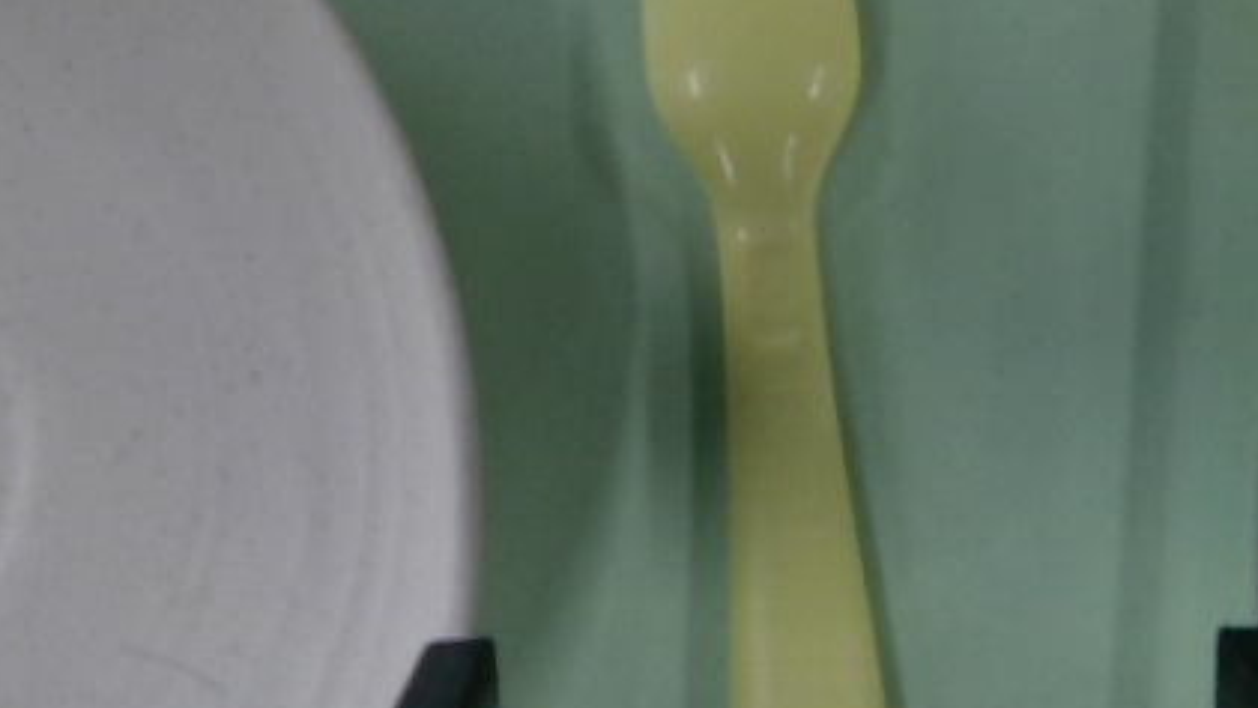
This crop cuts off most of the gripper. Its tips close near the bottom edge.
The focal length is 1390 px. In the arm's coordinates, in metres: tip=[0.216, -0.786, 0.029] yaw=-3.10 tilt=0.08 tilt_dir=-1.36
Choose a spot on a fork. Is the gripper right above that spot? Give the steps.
Fork: at (751, 22)
Spot straight below the gripper: (844, 633)
Gap right in the picture ≈ -0.011 m
Gap up in the picture ≈ 0.078 m
Picture right, in the arm's axes = (cos(yaw), sin(yaw)) = (cos(-3.10), sin(-3.10)) = (-0.999, -0.042)
Picture up, in the arm's axes = (-sin(yaw), cos(yaw)) = (0.042, -0.999)
Move = gap right × picture right + gap up × picture up = -0.011 × (-0.999, -0.042) + 0.078 × (0.042, -0.999) = (0.014, -0.077) m
New position = tip + move = (0.216, -0.786) + (0.014, -0.077) = (0.230, -0.863) m
Distance to move = √(0.014² + (-0.077)²) = 0.078 m
Lined up (within 0.02 m)? 0.078 ≥ 0.02, so no
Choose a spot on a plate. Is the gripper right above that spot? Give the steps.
Plate: at (132, 494)
Spot straight below the gripper: (844, 633)
Gap right in the picture ≈ -0.091 m
Gap up in the picture ≈ 0.020 m
Picture right, in the arm's axes = (cos(yaw), sin(yaw)) = (cos(-3.10), sin(-3.10)) = (-0.999, -0.042)
Picture up, in the arm's axes = (-sin(yaw), cos(yaw)) = (0.042, -0.999)
Move = gap right × picture right + gap up × picture up = -0.091 × (-0.999, -0.042) + 0.020 × (0.042, -0.999) = (0.092, -0.016) m
New position = tip + move = (0.216, -0.786) + (0.092, -0.016) = (0.308, -0.802) m
Distance to move = √(0.092² + (-0.016)²) = 0.093 m
Lined up (within 0.02 m)? 0.093 ≥ 0.02, so no
